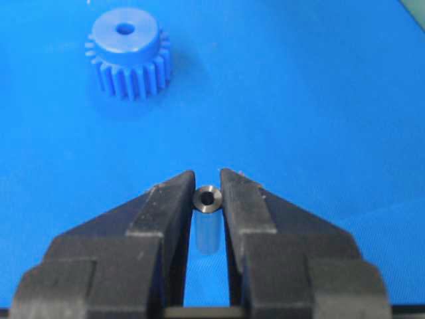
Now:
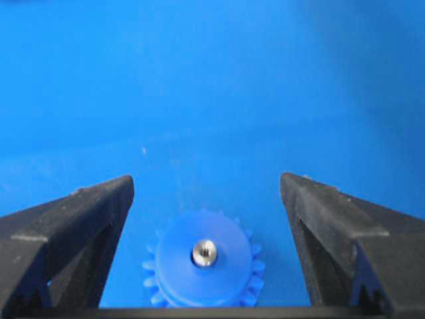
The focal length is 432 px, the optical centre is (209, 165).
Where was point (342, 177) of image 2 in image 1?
[226, 15]
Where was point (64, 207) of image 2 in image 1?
on the gripper
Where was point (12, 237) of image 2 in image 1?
on the gripper
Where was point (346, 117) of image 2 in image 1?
out of view
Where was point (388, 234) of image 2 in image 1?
on the gripper
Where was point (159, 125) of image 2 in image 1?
out of view
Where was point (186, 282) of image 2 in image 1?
[109, 42]
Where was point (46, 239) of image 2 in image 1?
on the gripper
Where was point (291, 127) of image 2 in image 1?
out of view
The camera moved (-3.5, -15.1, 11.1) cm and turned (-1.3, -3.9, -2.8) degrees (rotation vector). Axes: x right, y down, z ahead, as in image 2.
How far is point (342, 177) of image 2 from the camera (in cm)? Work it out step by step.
Same point in image 1: (226, 15)
Lens distortion: small
With the camera's turn undone = (226, 15) rotated by (1.3, 3.9, 2.8) degrees = (263, 5)
Shift in y = 5 − 177 = -172 px
Pixels from centre = 5 − 165 = -160 px
Depth = (focal length × move down − pixels from centre × move ahead) / shift = (432 × (-15.1) − (-160) × 11.1) / (-172) = (-6523.2 − (-1776)) / (-172) = -4747.2 / (-172) = 27.6 cm
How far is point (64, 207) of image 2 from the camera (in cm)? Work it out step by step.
Same point in image 1: it moves with the camera, so can't triangulate
Estimated depth ≈ 10.8 cm
